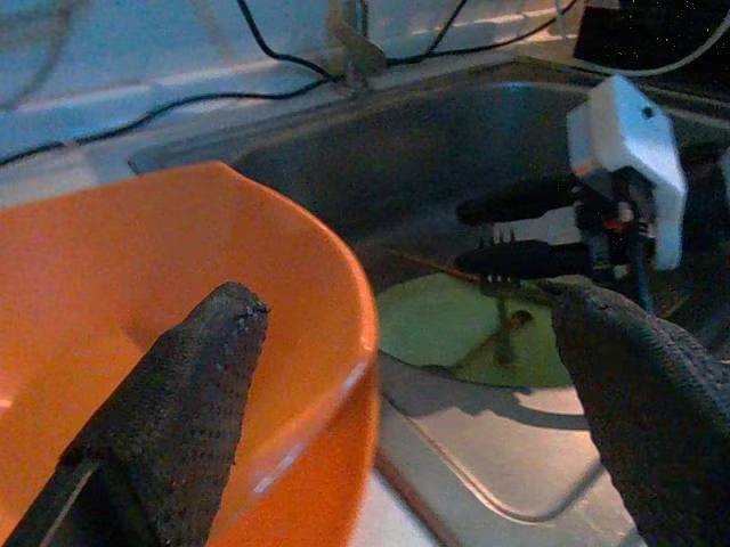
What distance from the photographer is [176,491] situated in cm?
6.3

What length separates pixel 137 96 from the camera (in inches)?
16.50

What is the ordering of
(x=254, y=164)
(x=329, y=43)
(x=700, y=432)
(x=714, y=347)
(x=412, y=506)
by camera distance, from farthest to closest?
(x=329, y=43) > (x=254, y=164) > (x=714, y=347) > (x=412, y=506) > (x=700, y=432)

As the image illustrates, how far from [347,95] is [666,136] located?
1.190ft

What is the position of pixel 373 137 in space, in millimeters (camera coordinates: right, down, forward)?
(5, -153, 488)

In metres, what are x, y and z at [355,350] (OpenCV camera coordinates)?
(-0.004, 0.021, 0.141)

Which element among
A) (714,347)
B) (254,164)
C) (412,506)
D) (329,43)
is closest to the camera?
(412,506)

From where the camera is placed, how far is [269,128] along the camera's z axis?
1.427 feet

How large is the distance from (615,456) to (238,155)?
0.377 metres

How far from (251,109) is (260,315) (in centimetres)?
42.0

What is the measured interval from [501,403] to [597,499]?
50 millimetres

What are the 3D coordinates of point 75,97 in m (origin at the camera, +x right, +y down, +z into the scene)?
(-0.252, -0.160, 0.393)

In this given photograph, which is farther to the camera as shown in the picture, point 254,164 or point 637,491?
point 254,164

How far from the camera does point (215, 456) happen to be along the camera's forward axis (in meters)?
0.074

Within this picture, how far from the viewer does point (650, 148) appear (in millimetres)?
197

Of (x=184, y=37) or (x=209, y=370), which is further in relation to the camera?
(x=184, y=37)

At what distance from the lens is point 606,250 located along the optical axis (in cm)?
22.2

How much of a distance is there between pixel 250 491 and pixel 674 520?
0.086m

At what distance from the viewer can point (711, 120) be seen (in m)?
0.454

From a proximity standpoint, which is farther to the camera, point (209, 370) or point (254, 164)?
point (254, 164)

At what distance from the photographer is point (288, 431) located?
12.1cm

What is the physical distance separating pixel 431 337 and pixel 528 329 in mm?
95

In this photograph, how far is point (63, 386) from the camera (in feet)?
0.665
